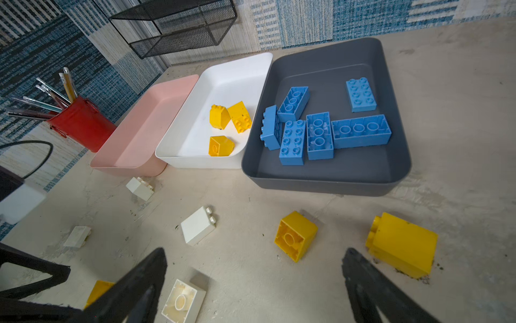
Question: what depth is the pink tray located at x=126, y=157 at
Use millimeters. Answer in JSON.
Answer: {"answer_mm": 429}

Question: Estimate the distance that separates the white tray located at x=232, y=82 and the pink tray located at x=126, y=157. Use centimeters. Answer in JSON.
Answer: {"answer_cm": 31}

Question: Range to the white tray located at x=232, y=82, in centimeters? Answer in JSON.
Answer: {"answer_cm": 46}

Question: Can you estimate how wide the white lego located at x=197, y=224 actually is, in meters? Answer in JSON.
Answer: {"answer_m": 0.04}

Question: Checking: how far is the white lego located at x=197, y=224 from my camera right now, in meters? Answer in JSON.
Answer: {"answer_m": 0.24}

